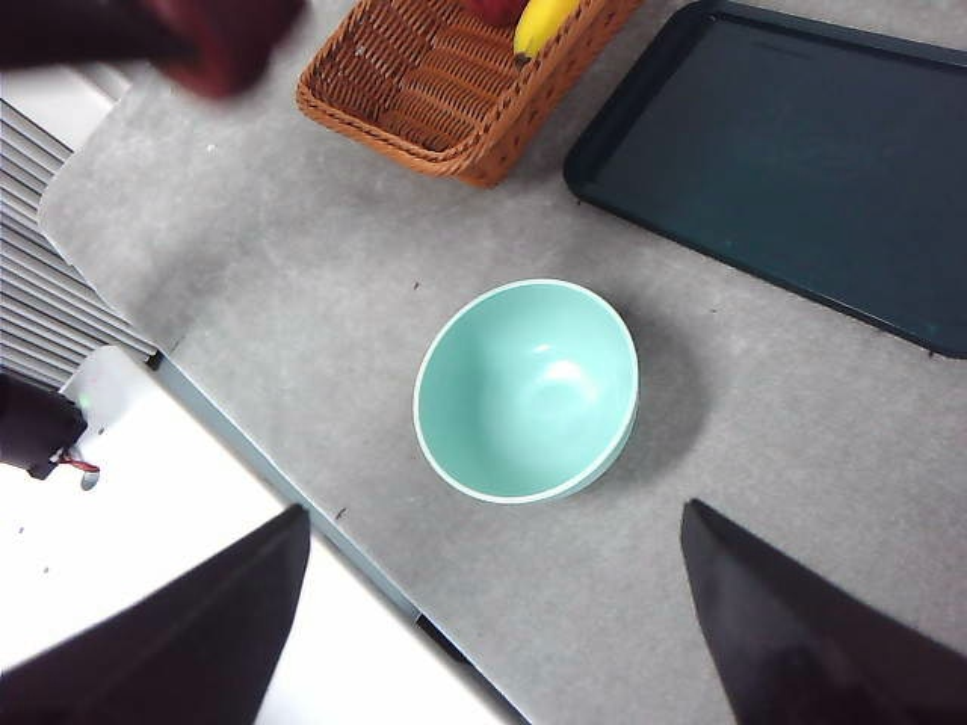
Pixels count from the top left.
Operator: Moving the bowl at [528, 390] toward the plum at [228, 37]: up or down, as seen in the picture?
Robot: up
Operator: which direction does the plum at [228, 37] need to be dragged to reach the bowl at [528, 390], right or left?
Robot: right
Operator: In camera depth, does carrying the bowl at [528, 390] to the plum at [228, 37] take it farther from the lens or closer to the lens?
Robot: closer
